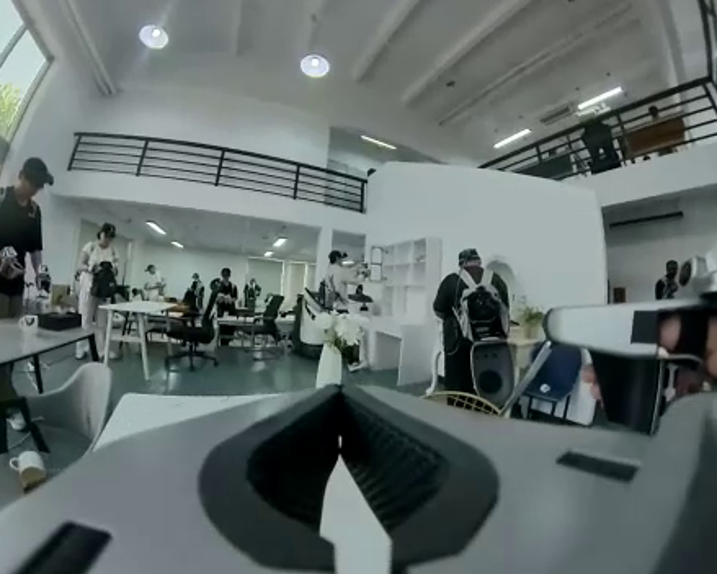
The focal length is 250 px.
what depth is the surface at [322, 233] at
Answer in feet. 15.2
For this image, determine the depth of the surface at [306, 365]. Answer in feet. 11.5
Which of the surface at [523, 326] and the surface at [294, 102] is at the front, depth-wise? surface at [523, 326]
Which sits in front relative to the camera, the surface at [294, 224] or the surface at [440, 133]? surface at [294, 224]
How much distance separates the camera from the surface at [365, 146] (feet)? 20.5
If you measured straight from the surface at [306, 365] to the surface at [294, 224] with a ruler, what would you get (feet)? 8.5
